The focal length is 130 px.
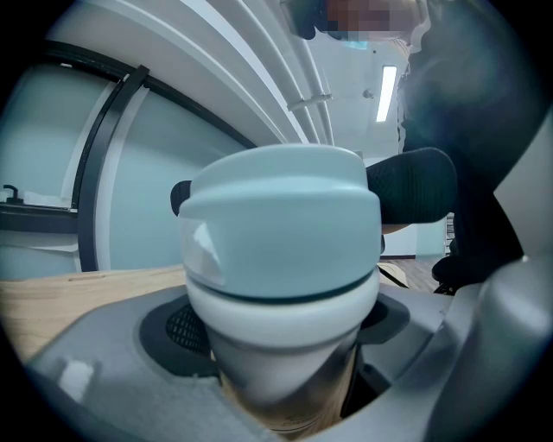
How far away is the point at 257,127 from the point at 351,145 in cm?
299.0

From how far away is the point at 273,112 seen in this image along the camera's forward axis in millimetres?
1078

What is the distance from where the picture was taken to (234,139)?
44.78 inches

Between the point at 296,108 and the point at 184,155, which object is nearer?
the point at 184,155

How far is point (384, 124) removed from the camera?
85.16 inches

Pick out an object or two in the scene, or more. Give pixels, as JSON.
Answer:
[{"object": "lid", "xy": [281, 219]}]

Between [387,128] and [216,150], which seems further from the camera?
[387,128]

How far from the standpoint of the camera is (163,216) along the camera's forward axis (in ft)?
2.06

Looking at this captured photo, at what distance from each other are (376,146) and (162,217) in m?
4.13

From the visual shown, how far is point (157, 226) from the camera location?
1.942 feet

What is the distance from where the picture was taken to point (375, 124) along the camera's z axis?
221.2cm

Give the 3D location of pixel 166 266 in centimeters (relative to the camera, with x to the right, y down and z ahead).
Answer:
(-68.4, 28.1, 61.9)

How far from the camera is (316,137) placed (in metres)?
1.49

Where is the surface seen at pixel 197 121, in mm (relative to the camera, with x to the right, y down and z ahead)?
(-635, -766, 767)

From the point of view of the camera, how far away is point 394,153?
7.705 ft

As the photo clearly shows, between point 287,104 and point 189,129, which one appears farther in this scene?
point 287,104

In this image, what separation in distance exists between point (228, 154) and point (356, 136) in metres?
3.38

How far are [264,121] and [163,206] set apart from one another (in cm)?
104.7
